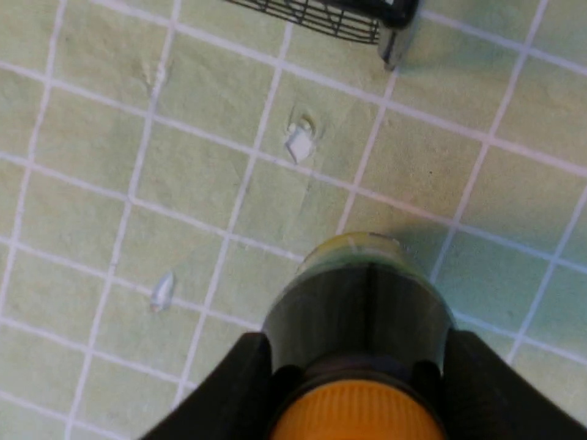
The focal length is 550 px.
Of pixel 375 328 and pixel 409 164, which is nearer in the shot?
pixel 375 328

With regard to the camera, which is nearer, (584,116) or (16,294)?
(584,116)

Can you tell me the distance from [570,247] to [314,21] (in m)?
0.154

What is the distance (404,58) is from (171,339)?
0.173 m

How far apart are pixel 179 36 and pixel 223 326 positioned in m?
0.135

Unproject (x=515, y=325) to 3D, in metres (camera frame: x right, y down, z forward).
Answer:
(0.106, 0.050, 0.257)

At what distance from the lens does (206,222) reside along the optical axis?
265 millimetres

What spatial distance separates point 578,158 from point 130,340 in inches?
8.97

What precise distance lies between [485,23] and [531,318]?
0.447 ft

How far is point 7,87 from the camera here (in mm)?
263

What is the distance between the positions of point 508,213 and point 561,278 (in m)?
0.040

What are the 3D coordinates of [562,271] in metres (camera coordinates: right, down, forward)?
(0.125, 0.024, 0.249)

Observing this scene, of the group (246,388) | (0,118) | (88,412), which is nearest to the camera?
(246,388)

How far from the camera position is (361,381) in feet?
0.273

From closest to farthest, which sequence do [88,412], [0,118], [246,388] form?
[246,388], [0,118], [88,412]

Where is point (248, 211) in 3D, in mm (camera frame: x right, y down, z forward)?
(-21, -4, 262)

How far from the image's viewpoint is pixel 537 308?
25.4 centimetres

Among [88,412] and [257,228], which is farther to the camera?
[88,412]

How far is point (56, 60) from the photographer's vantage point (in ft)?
0.845

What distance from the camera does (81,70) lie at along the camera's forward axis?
257 millimetres

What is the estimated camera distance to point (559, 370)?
0.258 m

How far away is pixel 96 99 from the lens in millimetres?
259

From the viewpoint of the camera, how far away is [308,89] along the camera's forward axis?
0.810 ft
